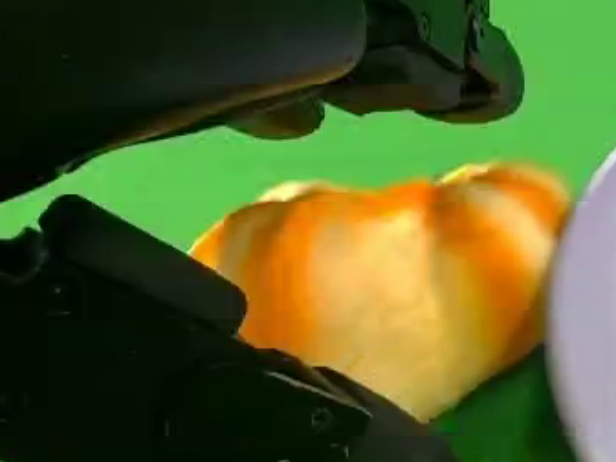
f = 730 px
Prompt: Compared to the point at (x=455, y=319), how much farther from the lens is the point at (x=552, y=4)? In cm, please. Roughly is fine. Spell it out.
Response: Seventeen centimetres.

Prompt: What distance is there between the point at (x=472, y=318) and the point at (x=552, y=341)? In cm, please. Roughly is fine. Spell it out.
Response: Two centimetres.

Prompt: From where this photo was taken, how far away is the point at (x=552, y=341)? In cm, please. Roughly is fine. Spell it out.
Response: Thirteen centimetres.

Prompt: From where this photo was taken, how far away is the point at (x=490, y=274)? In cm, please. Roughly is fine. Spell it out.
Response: Fifteen centimetres.

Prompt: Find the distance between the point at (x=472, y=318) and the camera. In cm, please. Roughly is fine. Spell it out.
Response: Fifteen centimetres.

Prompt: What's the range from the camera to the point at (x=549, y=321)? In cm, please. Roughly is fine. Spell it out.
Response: Fourteen centimetres.

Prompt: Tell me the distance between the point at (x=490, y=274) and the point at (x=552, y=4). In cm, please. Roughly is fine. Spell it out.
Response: Twenty-one centimetres.

